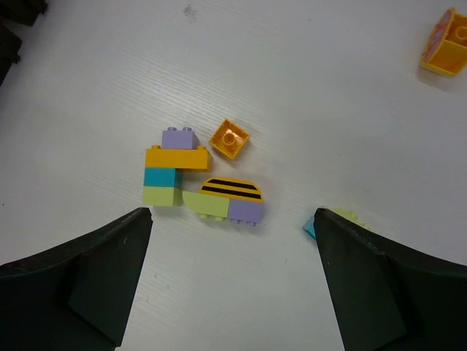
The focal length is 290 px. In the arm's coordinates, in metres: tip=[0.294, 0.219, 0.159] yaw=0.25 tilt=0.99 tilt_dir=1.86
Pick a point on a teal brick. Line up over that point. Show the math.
Teal brick: at (156, 177)
Spot straight below the gripper: (241, 213)
Gap right in the image ~ -0.085 m
Gap up in the image ~ 0.036 m
Image right, in the arm's axes = (cos(yaw), sin(yaw)) = (cos(0.25), sin(0.25)) = (0.969, 0.247)
Image up, in the arm's axes = (-sin(yaw), cos(yaw)) = (-0.247, 0.969)
Move = gap right * image right + gap up * image up = -0.085 * (0.969, 0.247) + 0.036 * (-0.247, 0.969) = (-0.091, 0.014) m
New position = tip + move = (0.294, 0.219) + (-0.091, 0.014) = (0.203, 0.233) m
Length of the move = sqrt((-0.091)**2 + 0.014**2) = 0.092 m
Lined up before the move (within 0.02 m)? 0.092 >= 0.02, so no
